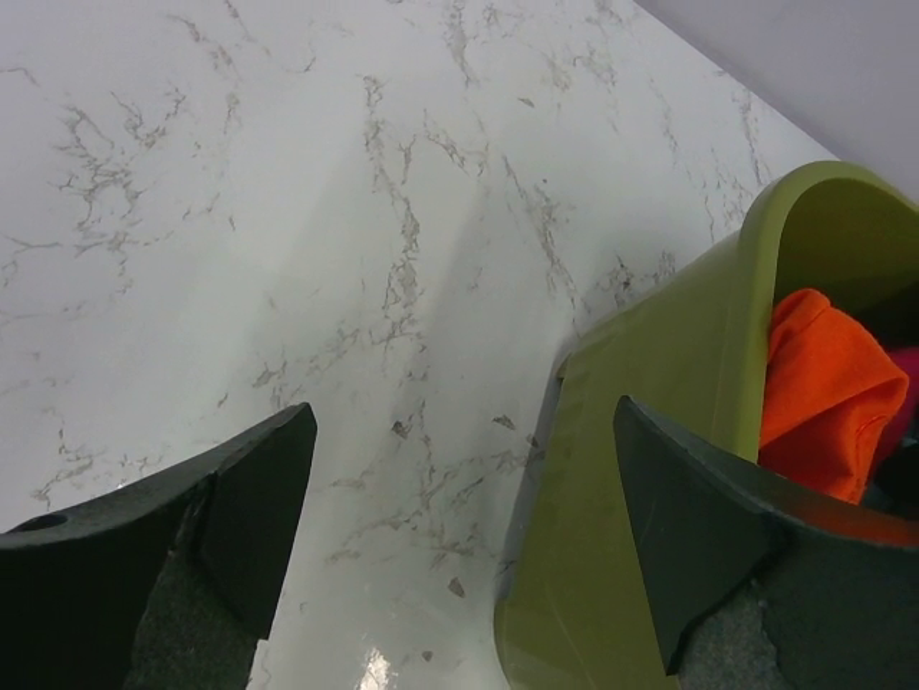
Distance from the claw tips to the cloth located at [834, 387] is estimated at 11.3 cm.
